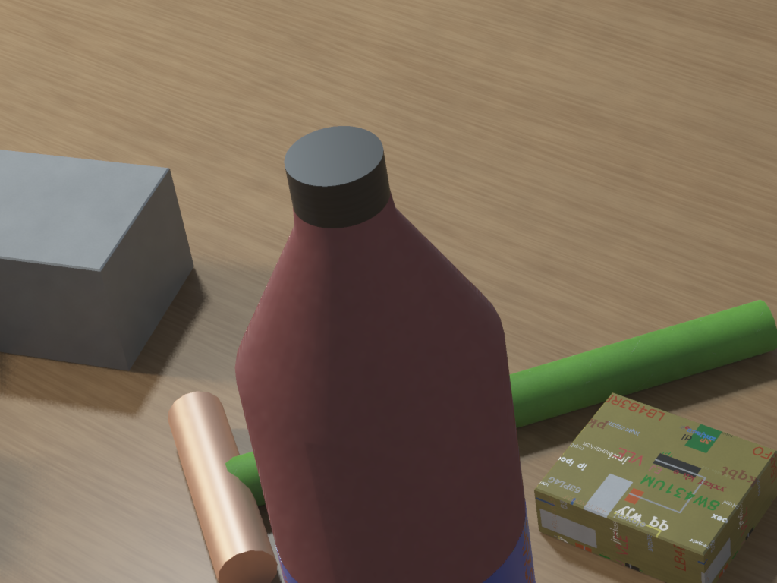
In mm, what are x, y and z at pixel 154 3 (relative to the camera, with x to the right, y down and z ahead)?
(-149, -183, 1291)

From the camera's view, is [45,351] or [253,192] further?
[253,192]

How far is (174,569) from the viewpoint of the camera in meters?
0.914

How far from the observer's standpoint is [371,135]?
61.2 cm

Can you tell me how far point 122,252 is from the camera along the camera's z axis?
999mm

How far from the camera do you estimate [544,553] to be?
2.927 feet

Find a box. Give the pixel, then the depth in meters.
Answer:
(657, 492), 0.873 meters

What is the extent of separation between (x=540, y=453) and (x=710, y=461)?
0.294 feet

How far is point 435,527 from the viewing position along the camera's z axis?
25.63 inches

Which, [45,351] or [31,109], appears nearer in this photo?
[45,351]

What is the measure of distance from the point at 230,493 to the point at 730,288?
0.909 ft

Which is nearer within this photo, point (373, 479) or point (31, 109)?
point (373, 479)

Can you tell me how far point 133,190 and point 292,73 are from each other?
0.213 metres

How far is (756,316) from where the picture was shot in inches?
37.61

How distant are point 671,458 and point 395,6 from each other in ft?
1.496

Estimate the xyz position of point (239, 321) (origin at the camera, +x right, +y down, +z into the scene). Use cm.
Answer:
(-7.6, 1.5, 104.0)

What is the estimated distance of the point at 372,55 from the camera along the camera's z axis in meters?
1.213

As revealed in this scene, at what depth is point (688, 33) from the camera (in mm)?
1187
